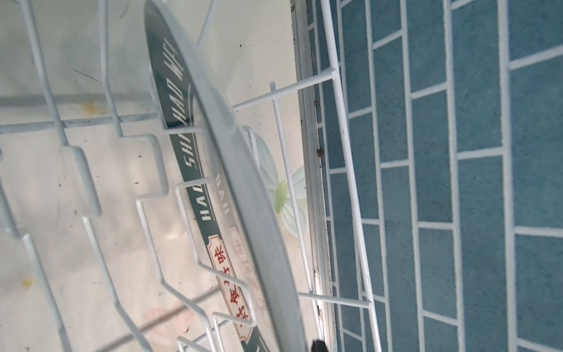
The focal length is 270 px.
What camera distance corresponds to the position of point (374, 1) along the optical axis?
1.014ft

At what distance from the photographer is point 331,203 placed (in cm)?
37.5

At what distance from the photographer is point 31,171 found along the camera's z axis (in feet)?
0.533

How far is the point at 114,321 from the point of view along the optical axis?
0.583ft

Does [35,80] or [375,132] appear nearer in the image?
[35,80]

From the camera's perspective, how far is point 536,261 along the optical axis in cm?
19.8

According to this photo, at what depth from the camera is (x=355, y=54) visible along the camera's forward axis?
33.1 centimetres

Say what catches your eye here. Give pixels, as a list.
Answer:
- teal-rimmed round plate [240, 200]

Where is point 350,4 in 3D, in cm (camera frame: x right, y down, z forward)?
(8.5, -19.0, 33.5)

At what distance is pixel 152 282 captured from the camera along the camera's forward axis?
0.194 metres

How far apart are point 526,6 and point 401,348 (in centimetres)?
33.0

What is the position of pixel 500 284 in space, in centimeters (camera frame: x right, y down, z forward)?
(19.6, 9.1, 21.6)

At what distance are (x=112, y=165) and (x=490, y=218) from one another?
302 millimetres

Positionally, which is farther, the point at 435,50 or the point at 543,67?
the point at 435,50

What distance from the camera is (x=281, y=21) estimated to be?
0.949 feet

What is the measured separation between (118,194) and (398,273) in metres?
0.283

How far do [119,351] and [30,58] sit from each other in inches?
6.87

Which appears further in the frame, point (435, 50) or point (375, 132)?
point (375, 132)
